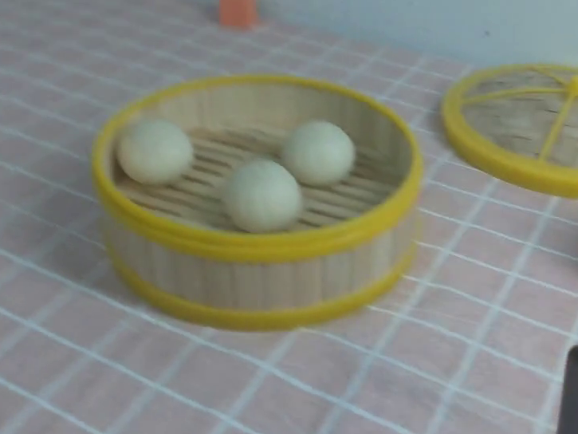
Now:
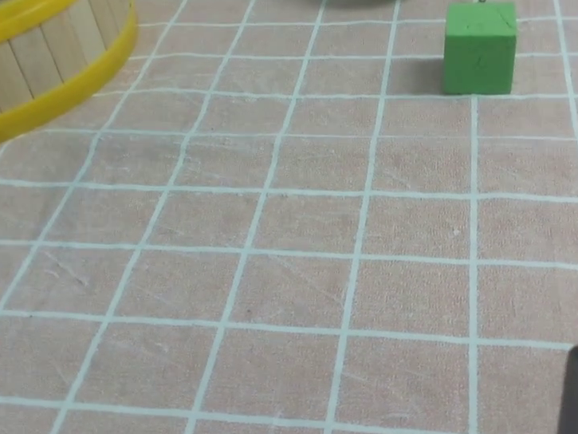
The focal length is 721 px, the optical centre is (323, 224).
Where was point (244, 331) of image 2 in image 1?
out of view
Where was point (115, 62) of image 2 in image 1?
[395, 281]
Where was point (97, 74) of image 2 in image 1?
[379, 291]
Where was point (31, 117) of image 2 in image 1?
[317, 317]
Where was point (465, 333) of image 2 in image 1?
out of view
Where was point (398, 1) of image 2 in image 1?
out of view
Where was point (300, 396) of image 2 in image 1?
out of view
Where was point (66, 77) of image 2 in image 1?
[356, 291]
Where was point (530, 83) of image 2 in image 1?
out of view
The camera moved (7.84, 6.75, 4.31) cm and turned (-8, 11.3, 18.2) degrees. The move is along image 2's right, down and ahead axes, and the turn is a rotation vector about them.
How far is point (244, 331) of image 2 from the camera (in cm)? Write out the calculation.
Same point in image 1: out of view, so can't triangulate
Estimated depth ≈ 28.4 cm
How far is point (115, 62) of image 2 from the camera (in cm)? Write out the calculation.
Same point in image 1: (395, 281)
Lens distortion: small
Corrected for the turn = (395, 281) rotated by (8, -11.3, -18.2) degrees = (253, 179)
Disparity in x = 253 − 115 = 138 px
Pixels from centre = 253 − 323 = -70 px
Depth = (focal length × move right − pixels from centre × move ahead) / disparity = (721 × 7.84 − (-70) × 4.31) / 138 = (5652.64 − (-301.7)) / 138 = 5954.34 / 138 = 43.1 cm
